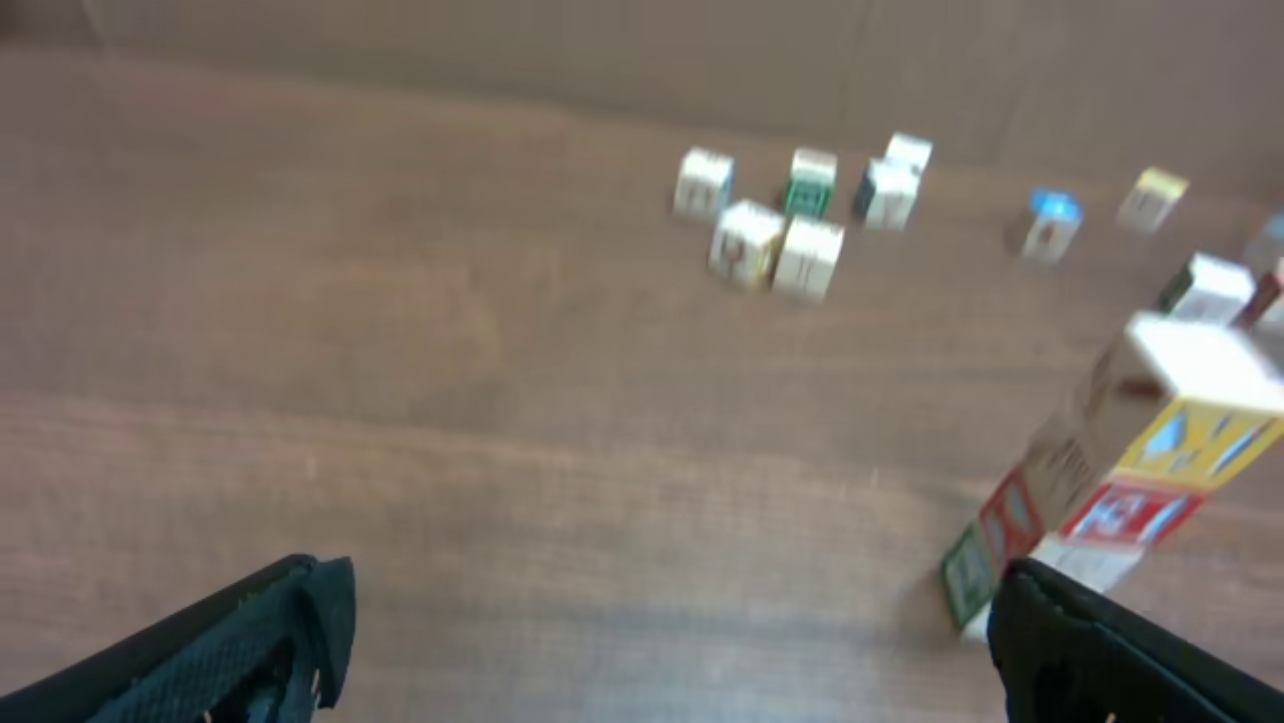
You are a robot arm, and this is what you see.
Does the wooden cube at (751, 223) stretch wider than 8 cm? Answer yes or no.
=> No
